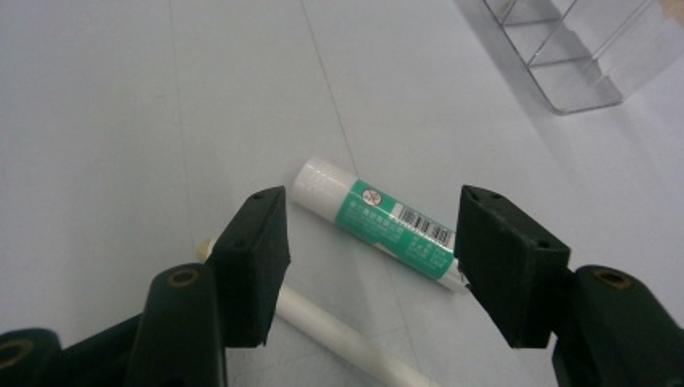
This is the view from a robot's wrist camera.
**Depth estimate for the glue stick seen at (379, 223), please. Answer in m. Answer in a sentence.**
Measured from the camera, the glue stick seen at (379, 223) is 0.164 meters away.

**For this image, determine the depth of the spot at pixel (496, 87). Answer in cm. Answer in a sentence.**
The camera is separated from the spot at pixel (496, 87) by 23.7 centimeters.

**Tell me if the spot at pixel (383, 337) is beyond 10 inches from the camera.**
No

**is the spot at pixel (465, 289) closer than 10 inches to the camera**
Yes

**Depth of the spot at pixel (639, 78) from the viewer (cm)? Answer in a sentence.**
The z-distance from the camera to the spot at pixel (639, 78) is 21.1 centimeters.

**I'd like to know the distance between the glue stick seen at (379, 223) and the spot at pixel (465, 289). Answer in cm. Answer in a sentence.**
The distance of the glue stick seen at (379, 223) from the spot at pixel (465, 289) is about 5.0 centimeters.

